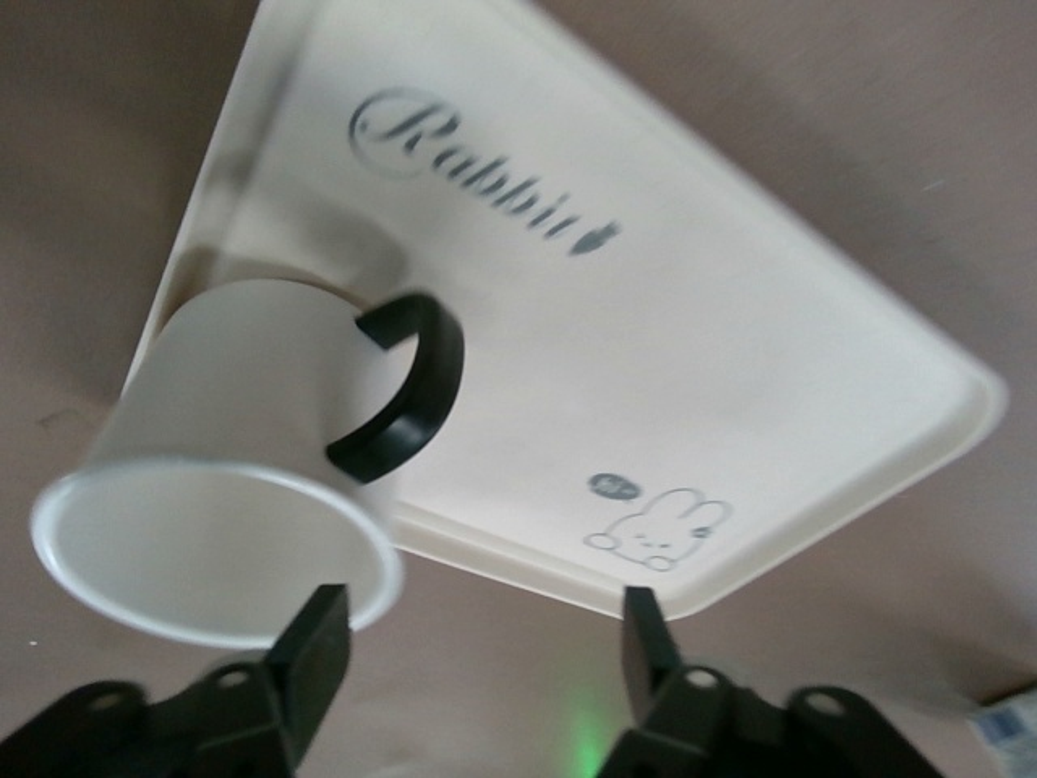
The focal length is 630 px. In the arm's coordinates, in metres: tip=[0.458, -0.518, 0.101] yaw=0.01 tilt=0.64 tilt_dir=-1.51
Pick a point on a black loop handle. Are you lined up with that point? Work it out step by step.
Black loop handle: at (426, 389)
Where the gripper would land if lowered vertically: (482, 378)
Error right in the image ~ -0.010 m
Error up in the image ~ 0.053 m
Image right, in the arm's axes = (cos(yaw), sin(yaw)) = (cos(0.01), sin(0.01)) = (1.000, 0.010)
Image up, in the arm's axes = (-sin(yaw), cos(yaw)) = (-0.010, 1.000)
Move = error right * image right + error up * image up = -0.010 * (1.000, 0.010) + 0.053 * (-0.010, 1.000) = (-0.011, 0.053) m
Goal = tip + move = (0.458, -0.518) + (-0.011, 0.053) = (0.447, -0.465) m
Length of the move = sqrt((-0.011)**2 + 0.053**2) = 0.054 m
Lined up (within 0.02 m)? 0.054 >= 0.02, so no
